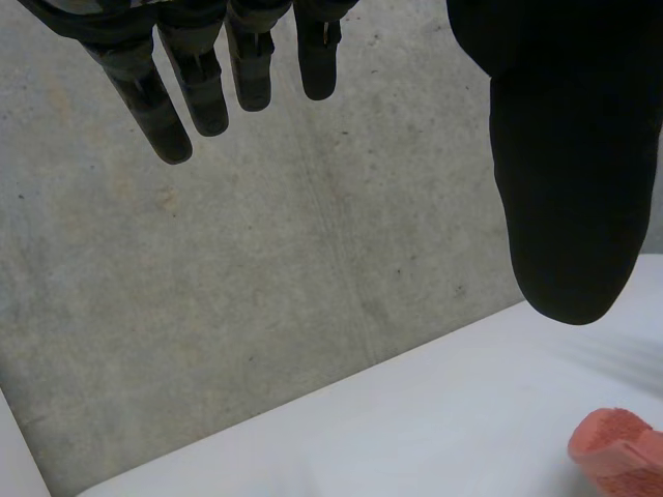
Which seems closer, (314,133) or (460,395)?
(460,395)

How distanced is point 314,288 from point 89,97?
47.0cm

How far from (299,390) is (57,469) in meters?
0.404

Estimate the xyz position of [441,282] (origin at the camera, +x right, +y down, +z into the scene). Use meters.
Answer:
(0.214, 0.059, 0.795)

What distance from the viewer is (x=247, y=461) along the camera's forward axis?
1.922 ft

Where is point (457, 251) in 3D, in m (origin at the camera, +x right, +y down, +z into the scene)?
(0.245, -0.002, 0.799)

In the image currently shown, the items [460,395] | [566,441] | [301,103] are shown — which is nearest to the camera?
[566,441]

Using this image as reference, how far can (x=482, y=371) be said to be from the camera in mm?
620

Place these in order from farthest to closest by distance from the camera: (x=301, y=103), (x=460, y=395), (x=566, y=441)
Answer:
(x=301, y=103), (x=460, y=395), (x=566, y=441)

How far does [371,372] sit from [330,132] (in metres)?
0.440

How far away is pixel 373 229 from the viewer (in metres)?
0.753

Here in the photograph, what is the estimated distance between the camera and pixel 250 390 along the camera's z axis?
0.715 m

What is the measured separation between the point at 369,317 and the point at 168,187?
1.371 feet

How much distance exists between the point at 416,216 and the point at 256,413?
1.522 ft

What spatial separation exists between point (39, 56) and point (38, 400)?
0.527 m

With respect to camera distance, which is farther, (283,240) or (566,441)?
(283,240)

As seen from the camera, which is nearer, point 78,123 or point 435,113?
point 78,123

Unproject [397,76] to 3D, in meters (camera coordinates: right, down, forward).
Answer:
(0.119, -0.323, 0.743)

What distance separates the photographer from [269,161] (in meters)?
0.696

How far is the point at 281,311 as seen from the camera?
0.720 meters

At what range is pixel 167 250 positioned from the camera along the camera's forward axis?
66.5 centimetres

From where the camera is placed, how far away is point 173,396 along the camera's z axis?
0.683 m

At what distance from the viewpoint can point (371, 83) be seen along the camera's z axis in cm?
73.2
